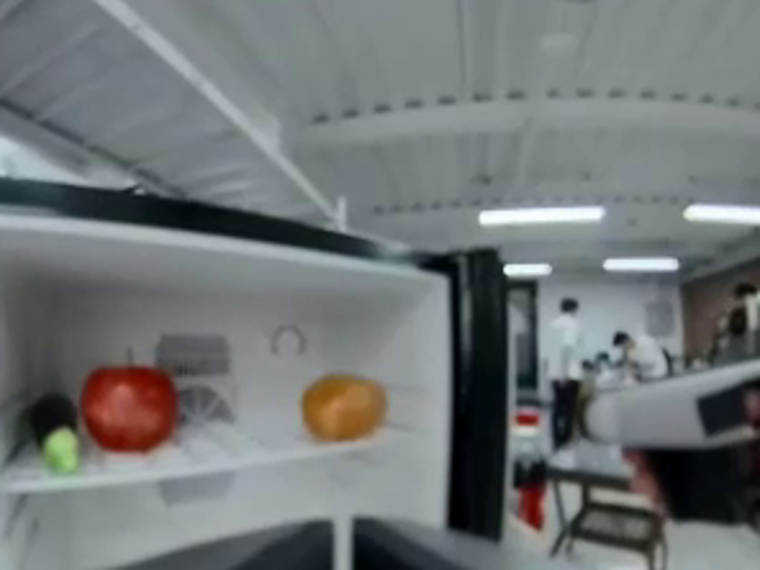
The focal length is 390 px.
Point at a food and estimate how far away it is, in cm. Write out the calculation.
Location: (342, 409)
Opposite edges: (304, 408), (386, 408)
Apparent size = 386 - 304 = 82 px
Real size ~ 7.7 cm
Distance = focal length * real size / apparent size = 390 * 7.7 / 82 = 36.6 cm
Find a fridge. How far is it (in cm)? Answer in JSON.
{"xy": [114, 263], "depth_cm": 26.3}
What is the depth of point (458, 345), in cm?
36.3
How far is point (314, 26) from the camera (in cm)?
179.4
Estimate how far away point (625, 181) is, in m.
3.296
